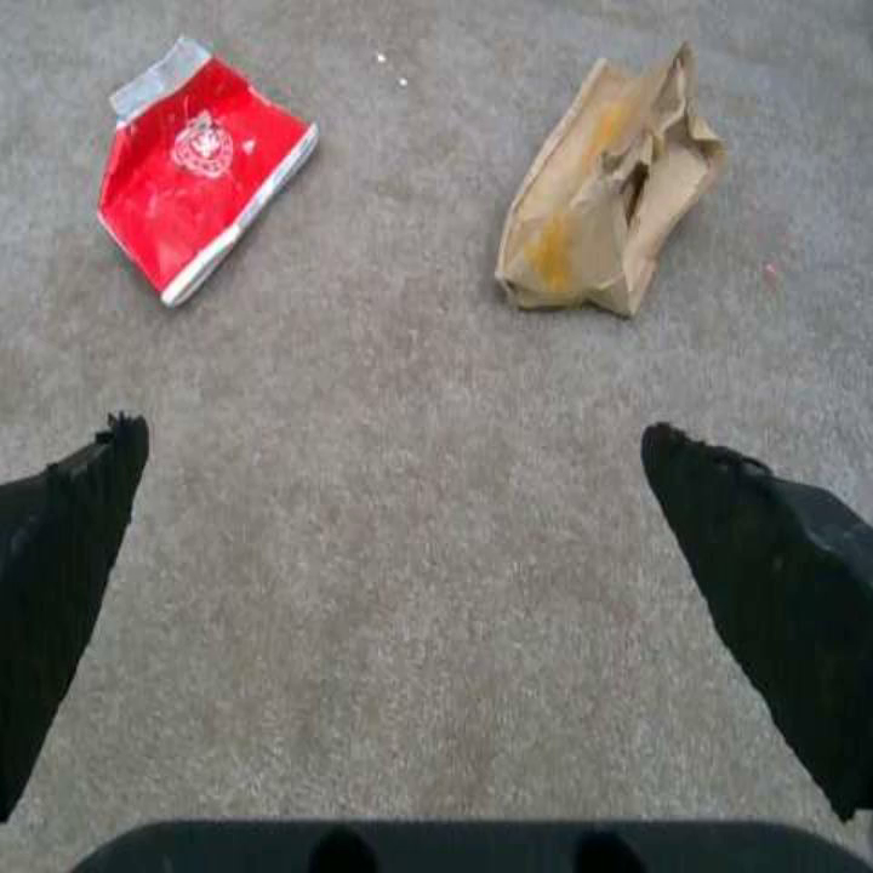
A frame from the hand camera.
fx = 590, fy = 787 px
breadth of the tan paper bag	0.098 m
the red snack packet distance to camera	0.390 m
